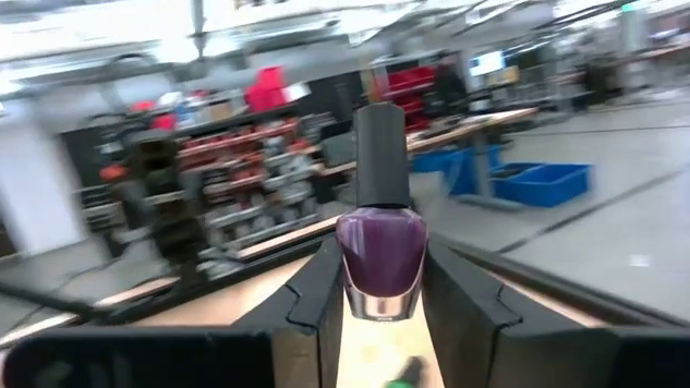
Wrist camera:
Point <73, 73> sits 4.0 meters from the camera.
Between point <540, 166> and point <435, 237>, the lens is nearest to point <435, 237>.
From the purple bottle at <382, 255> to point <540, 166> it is 3.5 meters.
